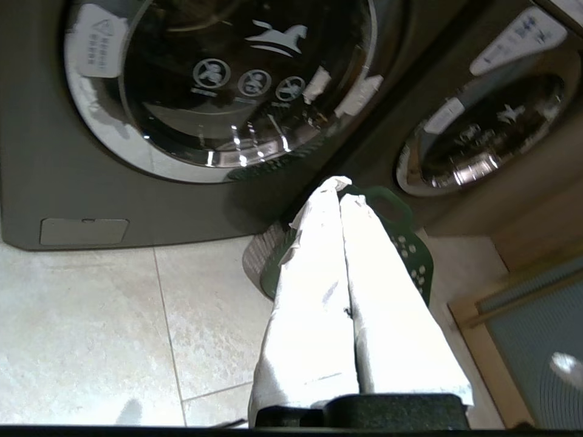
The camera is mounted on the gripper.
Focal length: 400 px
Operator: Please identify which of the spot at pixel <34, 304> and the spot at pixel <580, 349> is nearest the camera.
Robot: the spot at pixel <34, 304>
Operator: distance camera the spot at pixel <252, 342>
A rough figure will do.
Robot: around 1.01 m
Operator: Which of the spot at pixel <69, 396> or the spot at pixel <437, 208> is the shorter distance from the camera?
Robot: the spot at pixel <69, 396>
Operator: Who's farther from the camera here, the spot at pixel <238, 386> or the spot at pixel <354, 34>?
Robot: the spot at pixel <238, 386>
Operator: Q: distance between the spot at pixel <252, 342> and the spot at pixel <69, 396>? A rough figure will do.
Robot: around 0.41 m
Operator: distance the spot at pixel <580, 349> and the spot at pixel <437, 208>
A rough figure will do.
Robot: around 0.59 m
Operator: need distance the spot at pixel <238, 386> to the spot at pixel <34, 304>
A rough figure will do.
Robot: around 0.48 m
